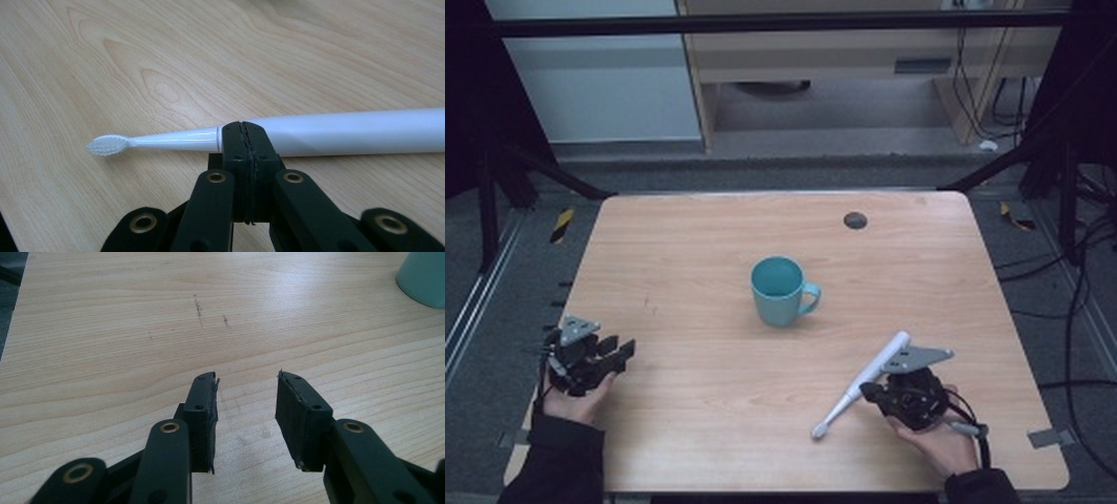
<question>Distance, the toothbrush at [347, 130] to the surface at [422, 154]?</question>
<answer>5.1 centimeters</answer>
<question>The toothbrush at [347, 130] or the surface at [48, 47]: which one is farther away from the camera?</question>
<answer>The surface at [48, 47] is further away.</answer>
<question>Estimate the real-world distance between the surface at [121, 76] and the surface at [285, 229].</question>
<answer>Around 17.1 centimeters.</answer>
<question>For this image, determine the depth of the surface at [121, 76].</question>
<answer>Looks like 18.6 centimeters.</answer>
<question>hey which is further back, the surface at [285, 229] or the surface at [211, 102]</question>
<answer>The more distant is the surface at [211, 102].</answer>
